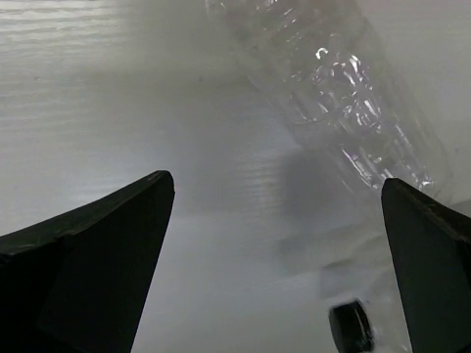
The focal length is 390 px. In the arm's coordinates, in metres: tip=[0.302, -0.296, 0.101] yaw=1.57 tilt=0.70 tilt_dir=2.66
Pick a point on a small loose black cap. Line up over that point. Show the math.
Small loose black cap: at (350, 330)
Going straight down, the gripper lands at: (228, 132)
Error right in the image ≈ 0.084 m
Error up in the image ≈ -0.158 m
Image right, in the arm's axes = (cos(yaw), sin(yaw)) = (cos(1.57), sin(1.57)) = (0.001, 1.000)
Image up, in the arm's axes = (-sin(yaw), cos(yaw)) = (-1.000, 0.001)
Move = error right × image right + error up × image up = 0.084 × (0.001, 1.000) + (-0.158) × (-1.000, 0.001) = (0.158, 0.084) m
New position = tip + move = (0.302, -0.296) + (0.158, 0.084) = (0.460, -0.212) m
Distance to move = √(0.158² + 0.084²) = 0.179 m
Lined up before the move (within 0.02 m)? 0.179 ≥ 0.02, so no
